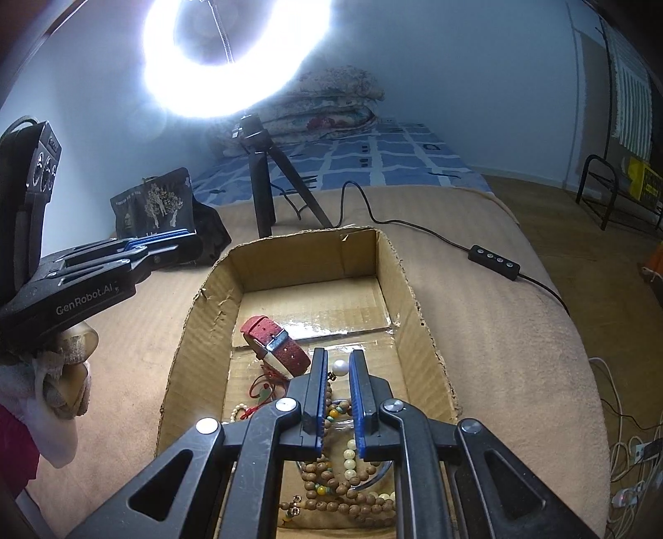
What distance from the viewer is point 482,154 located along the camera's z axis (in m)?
1.257

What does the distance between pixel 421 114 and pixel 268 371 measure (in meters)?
1.552

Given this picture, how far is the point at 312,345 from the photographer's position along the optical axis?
0.228 metres

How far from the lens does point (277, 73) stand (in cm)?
18.7

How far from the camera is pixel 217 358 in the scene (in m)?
0.207

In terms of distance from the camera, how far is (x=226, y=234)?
1.264 ft

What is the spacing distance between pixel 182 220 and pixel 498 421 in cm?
43.6

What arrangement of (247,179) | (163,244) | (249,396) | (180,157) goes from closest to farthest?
(163,244)
(249,396)
(247,179)
(180,157)

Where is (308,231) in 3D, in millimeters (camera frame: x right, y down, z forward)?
(-26, -57, 252)

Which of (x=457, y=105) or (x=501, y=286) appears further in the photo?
(x=457, y=105)

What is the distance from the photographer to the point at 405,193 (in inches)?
17.37

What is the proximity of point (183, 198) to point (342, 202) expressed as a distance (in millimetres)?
269

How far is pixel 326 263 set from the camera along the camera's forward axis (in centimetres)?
27.4

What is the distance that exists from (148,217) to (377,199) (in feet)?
1.320

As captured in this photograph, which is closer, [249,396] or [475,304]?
[249,396]

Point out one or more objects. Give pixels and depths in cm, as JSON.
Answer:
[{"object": "open cardboard box", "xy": [394, 270], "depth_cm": 21.6}, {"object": "green pendant", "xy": [264, 392], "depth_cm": 19.6}, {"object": "red-strapped watch", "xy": [282, 344], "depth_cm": 17.2}, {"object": "black snack bag", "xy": [158, 207], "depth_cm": 31.5}]

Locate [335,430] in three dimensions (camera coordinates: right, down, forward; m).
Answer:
(0.001, 0.102, 0.163)

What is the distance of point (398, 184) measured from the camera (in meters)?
0.500
